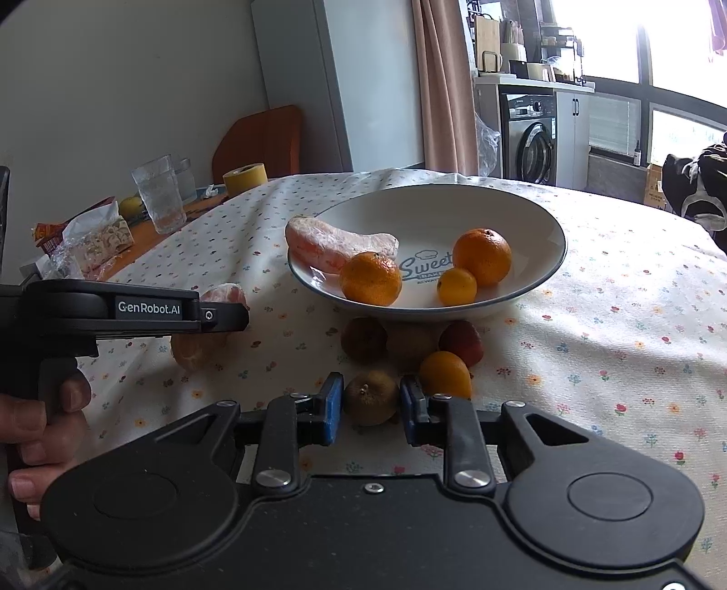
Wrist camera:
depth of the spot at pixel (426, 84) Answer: 102.6 cm
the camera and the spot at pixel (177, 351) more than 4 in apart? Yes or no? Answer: Yes
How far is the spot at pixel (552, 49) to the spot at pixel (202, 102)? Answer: 250.5 cm
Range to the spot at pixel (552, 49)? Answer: 181.8 cm
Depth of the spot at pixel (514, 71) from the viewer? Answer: 151.9 cm
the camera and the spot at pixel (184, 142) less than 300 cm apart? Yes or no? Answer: Yes
